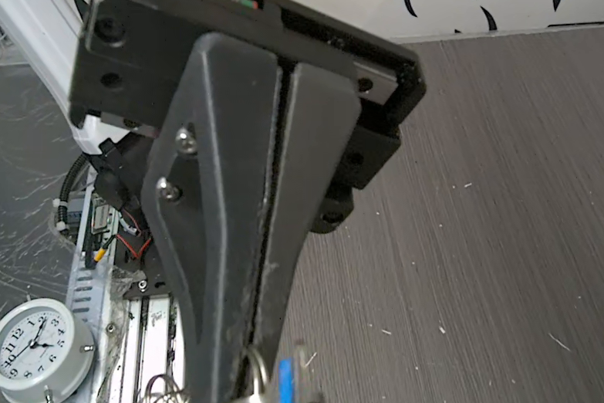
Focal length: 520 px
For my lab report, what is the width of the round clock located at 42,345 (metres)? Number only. 0.093
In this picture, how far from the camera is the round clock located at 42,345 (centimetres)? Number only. 47.6
